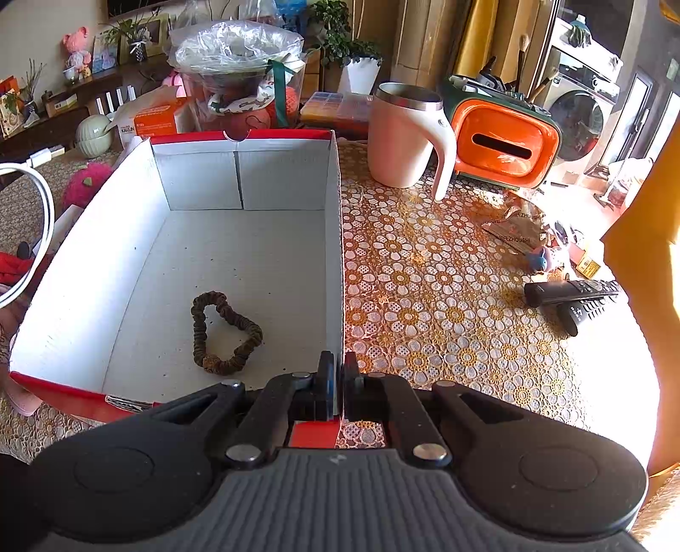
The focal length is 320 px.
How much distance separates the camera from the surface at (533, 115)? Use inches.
13.6

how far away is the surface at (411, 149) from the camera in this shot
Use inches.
14.6

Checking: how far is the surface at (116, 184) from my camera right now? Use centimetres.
23.6

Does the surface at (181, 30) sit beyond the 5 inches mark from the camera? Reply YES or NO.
YES

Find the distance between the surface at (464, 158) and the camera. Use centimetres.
42.5

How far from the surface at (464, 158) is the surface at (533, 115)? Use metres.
0.132

